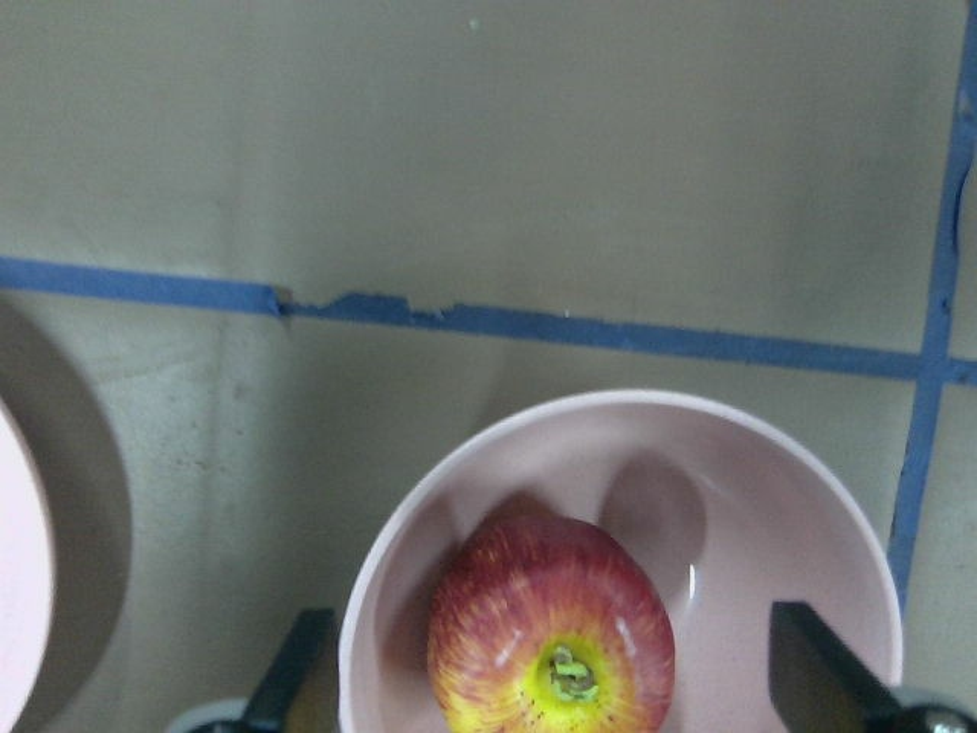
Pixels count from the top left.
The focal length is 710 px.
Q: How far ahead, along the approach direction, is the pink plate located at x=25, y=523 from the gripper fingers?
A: About 6.0 cm
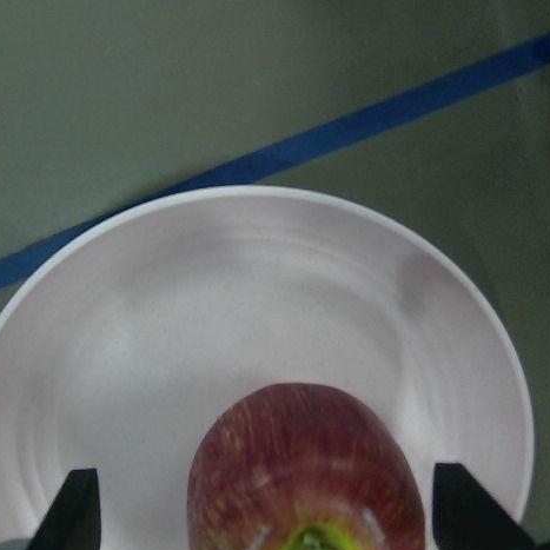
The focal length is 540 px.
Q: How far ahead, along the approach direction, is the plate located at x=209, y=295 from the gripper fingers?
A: About 4.1 cm
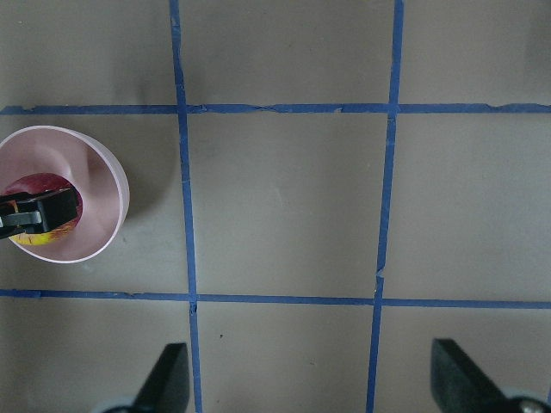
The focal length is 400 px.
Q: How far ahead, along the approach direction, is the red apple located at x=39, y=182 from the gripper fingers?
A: About 25.7 cm
